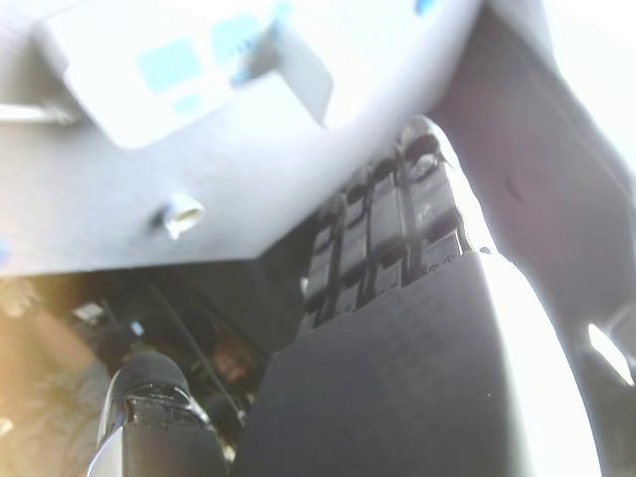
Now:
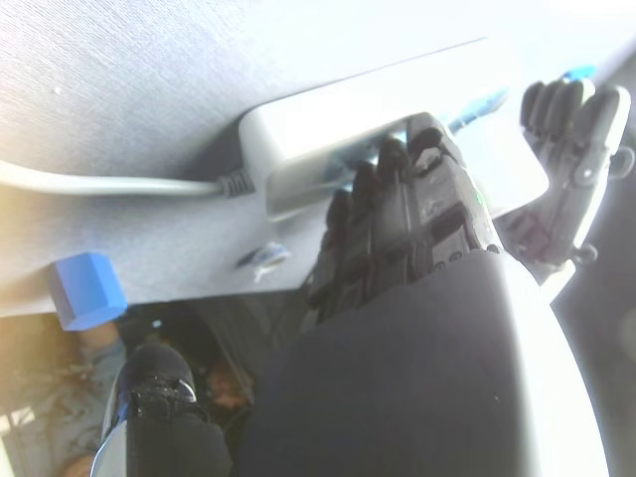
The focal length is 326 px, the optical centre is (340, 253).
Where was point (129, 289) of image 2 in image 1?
[34, 254]
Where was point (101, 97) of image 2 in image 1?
out of view
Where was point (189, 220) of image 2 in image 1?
[52, 164]
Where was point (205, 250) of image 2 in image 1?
[97, 204]
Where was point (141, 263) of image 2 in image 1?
[27, 221]
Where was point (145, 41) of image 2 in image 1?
out of view
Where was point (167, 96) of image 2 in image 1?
out of view
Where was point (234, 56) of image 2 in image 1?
out of view
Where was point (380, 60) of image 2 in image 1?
out of view
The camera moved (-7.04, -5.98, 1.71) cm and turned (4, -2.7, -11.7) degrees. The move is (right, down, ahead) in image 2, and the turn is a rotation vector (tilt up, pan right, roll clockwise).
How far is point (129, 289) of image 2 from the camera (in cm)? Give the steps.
Same point in image 1: (34, 254)
Lens distortion: small
With the camera's turn undone = (34, 254) rotated by (-4, 2.7, 11.7) degrees = (66, 218)
Shift in y = 218 − 289 = -71 px
Pixels from centre = 218 − 253 = -35 px
Depth = (focal length × move down − pixels from centre × move ahead) ÷ shift = (326 × (-5.98) − (-35) × 1.71) ÷ (-71) = (-1949.48 − (-59.85)) ÷ (-71) = -1889.63 ÷ (-71) = 26.6 cm
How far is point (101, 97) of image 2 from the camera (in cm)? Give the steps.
Same point in image 1: out of view, so can't triangulate
Depth ≈ 10.6 cm
